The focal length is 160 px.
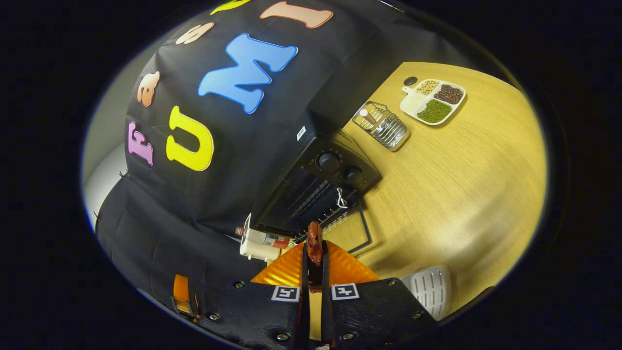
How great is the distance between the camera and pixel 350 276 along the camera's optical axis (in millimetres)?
76

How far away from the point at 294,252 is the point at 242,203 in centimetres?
78.8

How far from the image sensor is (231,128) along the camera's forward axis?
0.517 metres

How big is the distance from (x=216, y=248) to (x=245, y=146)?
1051 mm

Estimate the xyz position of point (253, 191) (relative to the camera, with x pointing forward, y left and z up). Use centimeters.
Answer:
(74.1, 29.7, -7.6)

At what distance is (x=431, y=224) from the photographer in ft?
0.583

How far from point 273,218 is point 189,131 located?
22.73 inches

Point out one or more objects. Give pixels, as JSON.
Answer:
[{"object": "wooden table", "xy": [461, 184]}]

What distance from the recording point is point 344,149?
10.55 inches

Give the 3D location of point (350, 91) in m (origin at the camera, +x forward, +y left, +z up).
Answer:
(0.456, -0.131, 0.348)

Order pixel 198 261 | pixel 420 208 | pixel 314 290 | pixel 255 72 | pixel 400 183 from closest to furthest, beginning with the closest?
pixel 314 290 < pixel 420 208 < pixel 400 183 < pixel 255 72 < pixel 198 261

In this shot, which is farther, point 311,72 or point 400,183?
point 311,72

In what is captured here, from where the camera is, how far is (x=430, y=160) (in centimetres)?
22.4

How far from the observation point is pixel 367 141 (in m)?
0.410

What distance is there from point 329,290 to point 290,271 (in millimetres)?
32

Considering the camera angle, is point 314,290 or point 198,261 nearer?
point 314,290

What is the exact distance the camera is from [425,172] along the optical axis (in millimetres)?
225

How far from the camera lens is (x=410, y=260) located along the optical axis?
0.176 meters
